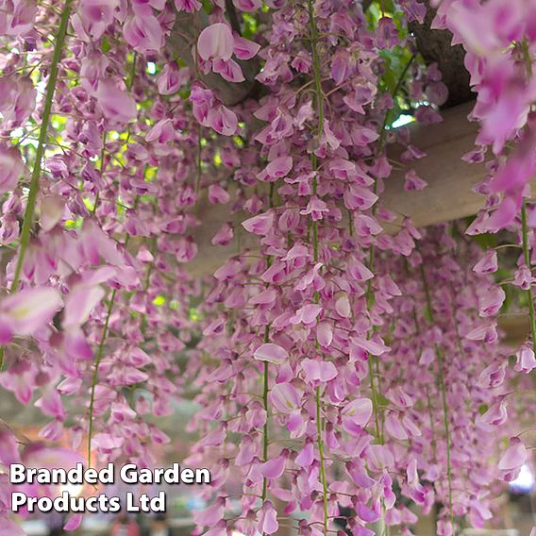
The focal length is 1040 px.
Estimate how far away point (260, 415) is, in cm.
93.3
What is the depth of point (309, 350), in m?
0.904
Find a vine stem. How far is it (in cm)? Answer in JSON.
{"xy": [267, 372], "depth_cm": 97.1}
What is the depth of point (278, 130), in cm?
93.2
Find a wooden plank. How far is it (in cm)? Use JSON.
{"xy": [402, 202], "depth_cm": 114.0}
